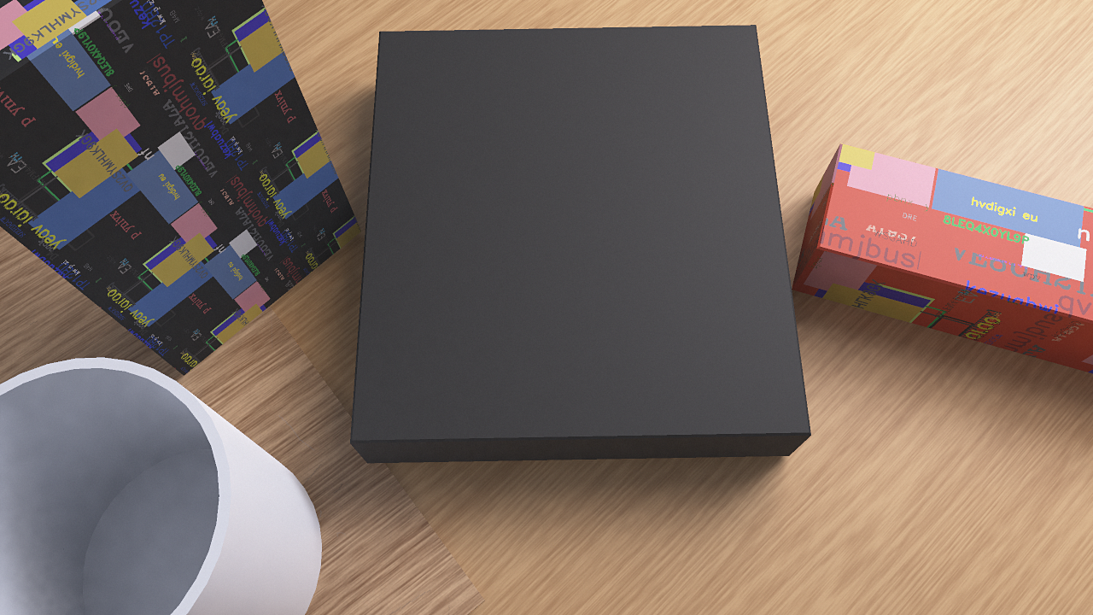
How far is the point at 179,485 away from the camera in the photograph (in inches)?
12.42

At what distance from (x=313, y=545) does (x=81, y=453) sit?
0.260ft

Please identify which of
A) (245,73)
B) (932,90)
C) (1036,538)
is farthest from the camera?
(932,90)

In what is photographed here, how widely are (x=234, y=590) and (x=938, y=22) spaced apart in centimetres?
36.9

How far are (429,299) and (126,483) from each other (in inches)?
4.99

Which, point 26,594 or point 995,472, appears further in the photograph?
point 995,472

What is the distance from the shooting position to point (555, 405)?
11.71 inches

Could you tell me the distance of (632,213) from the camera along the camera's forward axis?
326 mm

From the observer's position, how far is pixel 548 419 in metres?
0.30

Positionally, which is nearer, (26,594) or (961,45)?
(26,594)

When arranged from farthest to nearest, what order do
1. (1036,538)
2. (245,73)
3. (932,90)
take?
(932,90)
(1036,538)
(245,73)

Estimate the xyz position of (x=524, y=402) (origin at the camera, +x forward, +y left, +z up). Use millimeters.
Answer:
(298, 7, -32)

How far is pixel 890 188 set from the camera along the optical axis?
32.3cm

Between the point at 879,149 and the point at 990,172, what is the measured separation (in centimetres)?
4.6

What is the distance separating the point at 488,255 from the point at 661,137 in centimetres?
8.2

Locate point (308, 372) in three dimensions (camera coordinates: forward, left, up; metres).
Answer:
(0.336, 0.090, -0.025)

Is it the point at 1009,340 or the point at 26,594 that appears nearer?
the point at 26,594

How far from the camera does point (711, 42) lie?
1.166 ft

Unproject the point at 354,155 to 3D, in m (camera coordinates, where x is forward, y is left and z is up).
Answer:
(0.374, 0.081, 0.065)

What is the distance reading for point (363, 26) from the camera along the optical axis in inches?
15.77

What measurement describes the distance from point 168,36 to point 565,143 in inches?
6.09

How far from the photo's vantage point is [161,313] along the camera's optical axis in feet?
0.98

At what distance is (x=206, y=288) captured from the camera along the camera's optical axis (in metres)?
0.31
